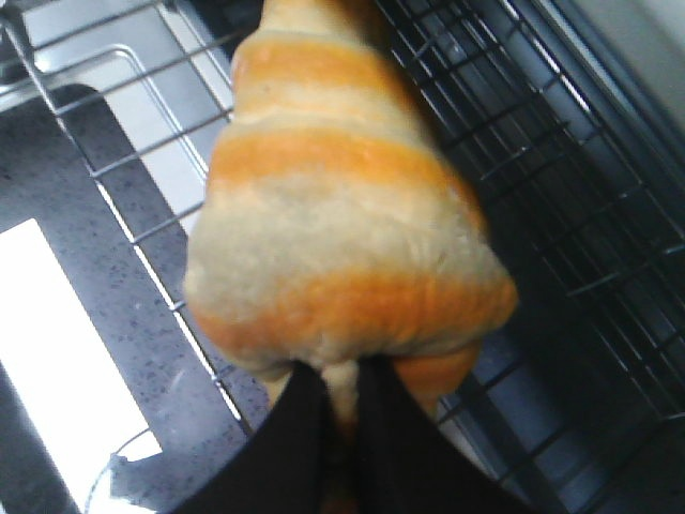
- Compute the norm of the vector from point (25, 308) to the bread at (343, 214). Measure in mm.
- About 155 millimetres
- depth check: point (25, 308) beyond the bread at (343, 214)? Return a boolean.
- True
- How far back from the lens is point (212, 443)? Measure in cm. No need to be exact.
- About 20 centimetres
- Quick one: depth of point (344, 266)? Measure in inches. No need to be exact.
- About 4 inches
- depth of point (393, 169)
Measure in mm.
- About 119 millimetres
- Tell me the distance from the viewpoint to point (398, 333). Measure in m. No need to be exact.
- About 0.11 metres
